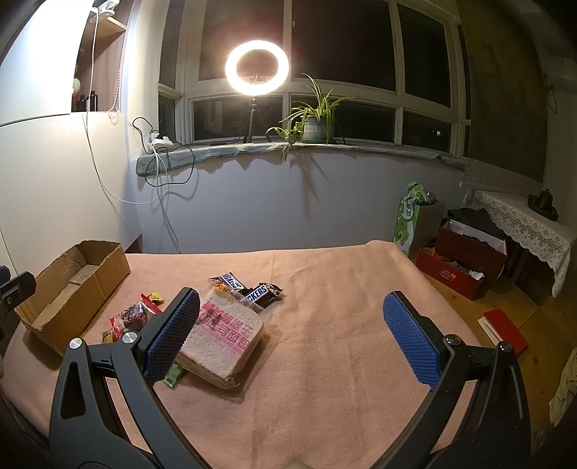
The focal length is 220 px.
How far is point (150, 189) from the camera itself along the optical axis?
29.85 inches

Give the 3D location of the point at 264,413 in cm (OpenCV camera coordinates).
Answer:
(-2.3, 18.3, 16.3)

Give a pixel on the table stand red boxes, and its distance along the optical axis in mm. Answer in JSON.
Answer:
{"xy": [465, 260], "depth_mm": 660}

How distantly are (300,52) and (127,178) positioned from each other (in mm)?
1371

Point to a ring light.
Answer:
(257, 67)

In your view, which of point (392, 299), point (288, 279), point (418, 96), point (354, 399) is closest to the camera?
point (392, 299)

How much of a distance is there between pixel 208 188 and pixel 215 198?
4.5 centimetres

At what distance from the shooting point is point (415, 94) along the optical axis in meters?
1.36

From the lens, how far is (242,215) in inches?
33.02

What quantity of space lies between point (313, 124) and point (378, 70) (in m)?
1.18

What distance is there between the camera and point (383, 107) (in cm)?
143.1

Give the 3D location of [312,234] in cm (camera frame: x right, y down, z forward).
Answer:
(9.7, 2.6, 90.0)

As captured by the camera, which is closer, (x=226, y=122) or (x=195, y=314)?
(x=195, y=314)

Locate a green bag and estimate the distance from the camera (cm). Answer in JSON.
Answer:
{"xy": [409, 220], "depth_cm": 81.7}

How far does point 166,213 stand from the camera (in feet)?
2.64

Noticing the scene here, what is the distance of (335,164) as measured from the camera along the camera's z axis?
0.80 meters

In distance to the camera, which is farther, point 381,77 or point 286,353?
point 381,77

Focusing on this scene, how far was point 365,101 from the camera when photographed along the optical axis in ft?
4.58

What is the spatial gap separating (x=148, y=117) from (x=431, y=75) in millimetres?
2109

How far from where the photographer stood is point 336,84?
1.33 m

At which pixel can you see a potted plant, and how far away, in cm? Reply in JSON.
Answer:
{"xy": [314, 123], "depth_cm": 73.3}
